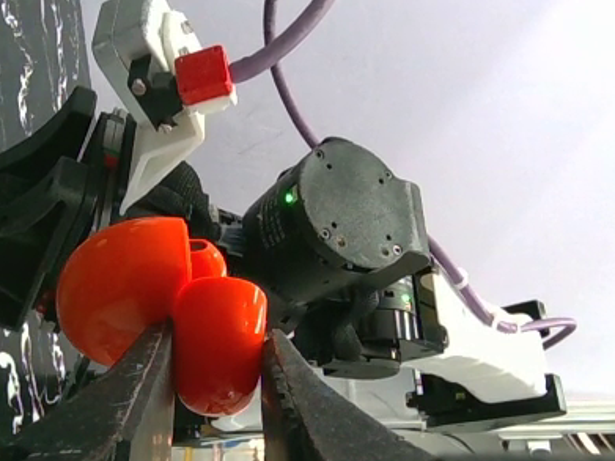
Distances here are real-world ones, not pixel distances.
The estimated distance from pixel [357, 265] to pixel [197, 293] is 12.1cm.
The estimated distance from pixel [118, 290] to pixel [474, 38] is 72.3cm.
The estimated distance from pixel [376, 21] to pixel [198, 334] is 69.0cm.
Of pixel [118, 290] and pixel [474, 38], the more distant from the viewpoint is pixel [474, 38].
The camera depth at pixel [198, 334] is 13.0cm.
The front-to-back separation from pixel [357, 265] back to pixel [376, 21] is 51.1cm.
